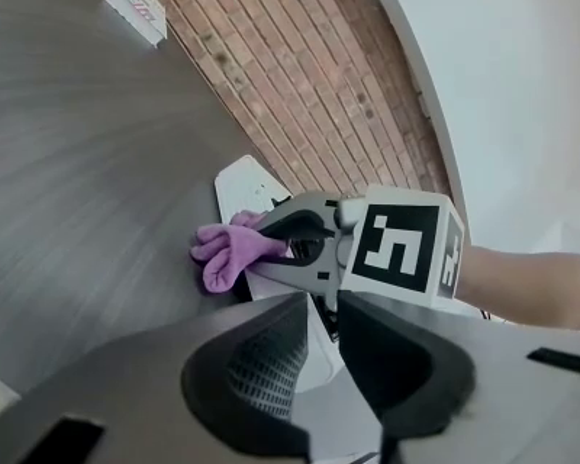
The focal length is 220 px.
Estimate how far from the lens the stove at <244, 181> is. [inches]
13.1
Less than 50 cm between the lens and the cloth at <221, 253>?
Yes.
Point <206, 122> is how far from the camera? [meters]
0.472
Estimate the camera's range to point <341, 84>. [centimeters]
66.0
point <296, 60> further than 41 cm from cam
Yes.
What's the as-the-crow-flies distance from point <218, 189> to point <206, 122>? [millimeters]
237
